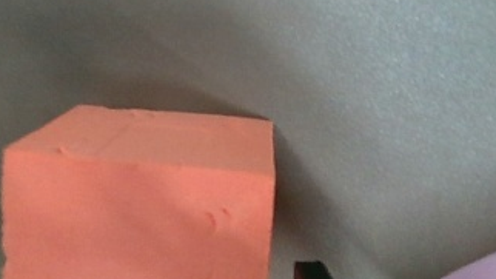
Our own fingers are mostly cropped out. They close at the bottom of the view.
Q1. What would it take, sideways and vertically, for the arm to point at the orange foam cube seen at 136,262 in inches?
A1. 0.2 in to the right, 0.8 in up

